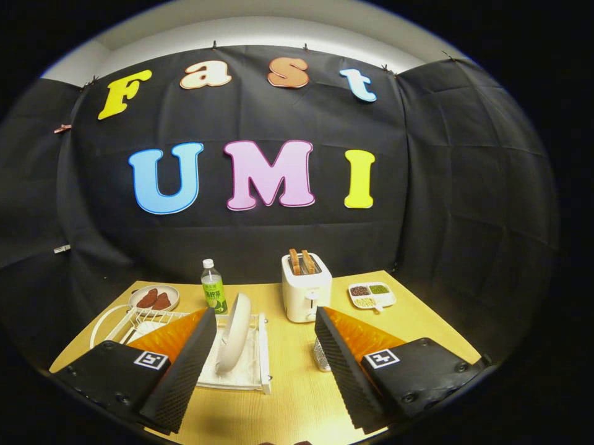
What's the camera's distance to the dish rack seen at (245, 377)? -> 28.5 cm
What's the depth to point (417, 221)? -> 96.2 cm
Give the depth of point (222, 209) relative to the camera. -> 71.3 cm
